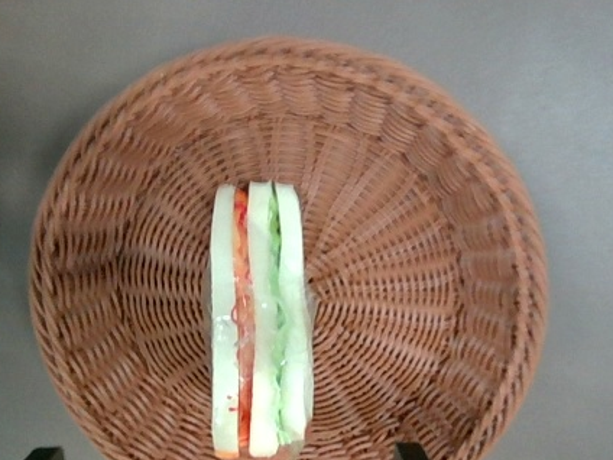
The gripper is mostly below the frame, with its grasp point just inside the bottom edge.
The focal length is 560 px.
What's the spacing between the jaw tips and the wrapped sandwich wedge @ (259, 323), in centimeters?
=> 11.8 cm
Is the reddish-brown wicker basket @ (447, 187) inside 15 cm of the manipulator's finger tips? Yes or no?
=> no
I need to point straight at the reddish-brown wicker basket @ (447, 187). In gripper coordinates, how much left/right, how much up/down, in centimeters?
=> 9.4 cm to the right, 6.9 cm up
